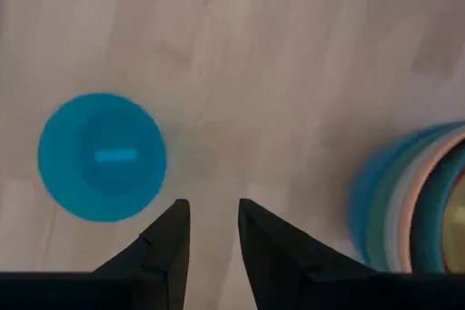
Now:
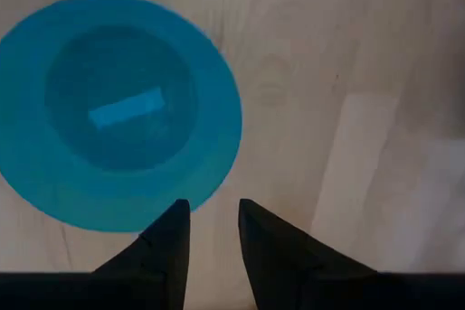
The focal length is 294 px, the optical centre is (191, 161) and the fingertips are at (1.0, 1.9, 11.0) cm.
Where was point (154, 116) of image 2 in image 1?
[128, 162]
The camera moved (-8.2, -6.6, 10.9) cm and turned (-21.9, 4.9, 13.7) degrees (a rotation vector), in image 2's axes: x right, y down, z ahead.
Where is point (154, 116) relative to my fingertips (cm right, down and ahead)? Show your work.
Same point in image 1: (128, 162)
Lens distortion: small
Corrected for the turn = (128, 162) rotated by (21.9, -4.9, -13.7) degrees = (84, 64)
Disparity in x = 84 - 154 = -70 px
Pixels from centre = 84 - 191 = -107 px
Depth = (focal length · move right - pixels from centre · move ahead) / disparity = (294 · (-8.2) - (-107) · 10.9) / (-70) = (-2410.8 - (-1166.3)) / (-70) = -1244.5 / (-70) = 17.8 cm
Right of the camera = (x - centre x) · depth / focal length = (154 - 191) · 17.8 / 294 = -2.2 cm
Down from the camera = (y - centre y) · depth / focal length = (116 - 161) · 17.8 / 294 = -2.7 cm
Offset = (right, down, depth) - fingertips = (-2.2, -2.7, 17.8) - (1.0, 1.9, 11.0) = (-3.2, -4.6, 6.8) cm
Between the fingers? no
